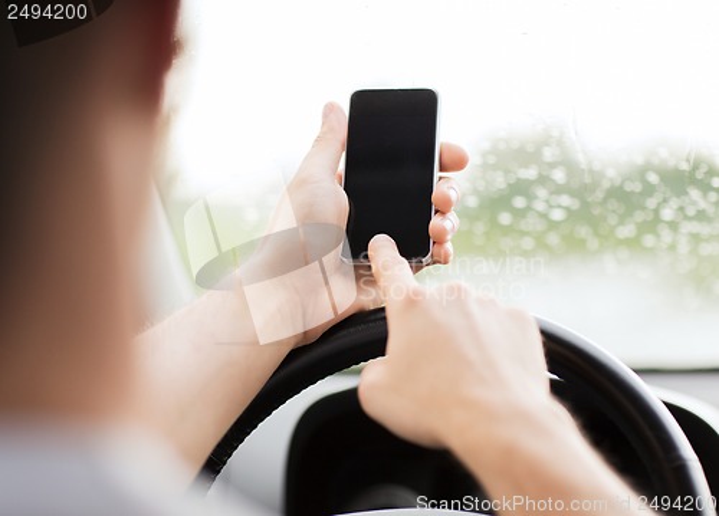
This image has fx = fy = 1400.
the smartphone distance from lens (inches): 38.1
the spot at pixel (325,186) camera distance (inches): 41.3
the spot at pixel (222,260) depth (inches): 41.8
the spot at pixel (108,279) distance to camera (inches): 23.2
estimated depth of the spot at pixel (554,224) (inches): 44.7
